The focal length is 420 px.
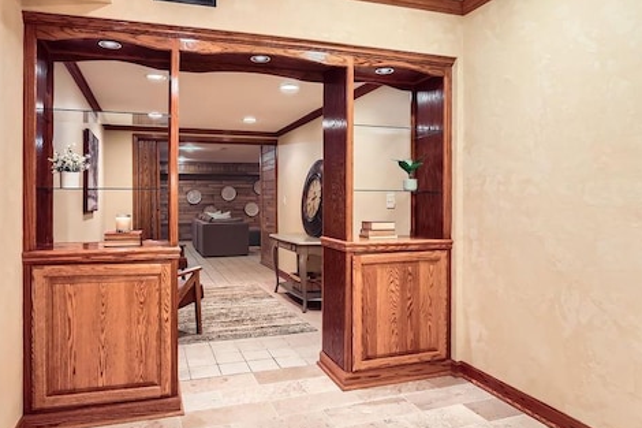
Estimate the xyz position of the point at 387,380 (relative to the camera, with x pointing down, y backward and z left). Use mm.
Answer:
(1085, -2851, -418)

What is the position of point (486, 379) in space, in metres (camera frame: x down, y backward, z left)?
(1.04, -2.84, -1.04)

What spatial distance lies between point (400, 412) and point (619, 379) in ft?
3.45

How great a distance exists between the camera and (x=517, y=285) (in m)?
2.63

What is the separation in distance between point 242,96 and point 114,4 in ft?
8.17

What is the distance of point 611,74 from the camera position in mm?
2116

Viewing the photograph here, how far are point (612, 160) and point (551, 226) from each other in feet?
1.46

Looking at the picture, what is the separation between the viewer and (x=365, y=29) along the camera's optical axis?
275 centimetres

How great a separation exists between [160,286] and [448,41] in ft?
8.10

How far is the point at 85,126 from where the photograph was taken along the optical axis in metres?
3.58

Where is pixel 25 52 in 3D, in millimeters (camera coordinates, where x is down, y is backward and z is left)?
(-844, -2036, 1548)

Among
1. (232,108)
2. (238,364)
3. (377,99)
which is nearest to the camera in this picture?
(238,364)

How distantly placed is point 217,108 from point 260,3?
9.41ft

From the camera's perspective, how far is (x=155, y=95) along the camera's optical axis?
4.51 metres

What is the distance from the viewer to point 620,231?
6.83 ft

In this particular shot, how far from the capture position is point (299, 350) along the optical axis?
345 centimetres

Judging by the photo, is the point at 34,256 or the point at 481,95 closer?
the point at 34,256

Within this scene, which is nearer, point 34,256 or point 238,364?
point 34,256

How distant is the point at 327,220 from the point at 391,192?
2.68 ft

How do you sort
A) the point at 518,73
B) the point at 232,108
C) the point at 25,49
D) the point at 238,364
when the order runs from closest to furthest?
the point at 25,49, the point at 518,73, the point at 238,364, the point at 232,108

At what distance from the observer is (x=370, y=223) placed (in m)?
2.93

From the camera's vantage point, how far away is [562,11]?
91.9 inches

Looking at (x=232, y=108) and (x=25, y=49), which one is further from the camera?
(x=232, y=108)
